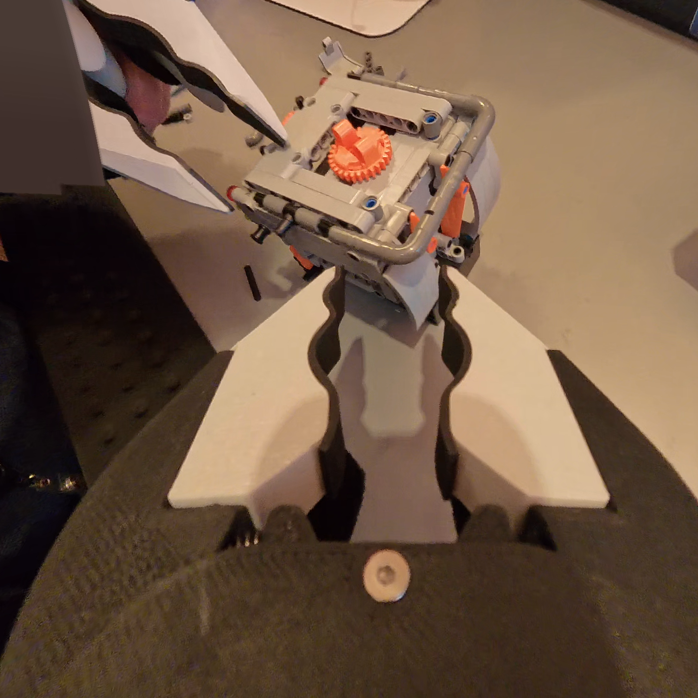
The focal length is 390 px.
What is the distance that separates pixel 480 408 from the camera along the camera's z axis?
0.253 ft

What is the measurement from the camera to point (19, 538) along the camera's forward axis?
9.17 inches

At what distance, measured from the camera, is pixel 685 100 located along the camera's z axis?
0.752ft

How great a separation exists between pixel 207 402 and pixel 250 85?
0.150 metres

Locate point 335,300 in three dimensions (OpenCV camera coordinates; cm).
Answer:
(-0.4, -1.6, 12.2)

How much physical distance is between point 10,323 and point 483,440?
0.345 meters

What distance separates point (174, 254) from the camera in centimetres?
32.6

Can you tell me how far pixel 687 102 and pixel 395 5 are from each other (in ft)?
0.905

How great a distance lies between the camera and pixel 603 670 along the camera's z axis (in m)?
0.043

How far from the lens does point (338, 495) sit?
0.726ft

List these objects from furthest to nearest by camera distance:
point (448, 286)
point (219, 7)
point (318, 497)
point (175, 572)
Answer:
point (219, 7), point (448, 286), point (318, 497), point (175, 572)

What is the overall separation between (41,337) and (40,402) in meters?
0.056

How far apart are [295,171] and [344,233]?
0.044m

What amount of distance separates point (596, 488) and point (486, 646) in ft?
0.104

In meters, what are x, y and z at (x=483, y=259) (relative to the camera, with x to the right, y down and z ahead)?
(0.088, -0.059, 0.242)

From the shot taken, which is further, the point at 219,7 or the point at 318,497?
the point at 219,7

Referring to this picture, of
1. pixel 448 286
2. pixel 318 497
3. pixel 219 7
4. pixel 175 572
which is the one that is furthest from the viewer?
pixel 219 7

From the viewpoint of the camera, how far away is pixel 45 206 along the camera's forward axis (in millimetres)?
361

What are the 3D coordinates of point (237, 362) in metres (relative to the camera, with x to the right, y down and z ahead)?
(-0.025, 0.002, 0.093)

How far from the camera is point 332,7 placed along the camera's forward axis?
1.212 ft

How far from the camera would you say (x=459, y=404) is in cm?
7.9

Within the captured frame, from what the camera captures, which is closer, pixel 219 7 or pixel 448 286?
pixel 448 286
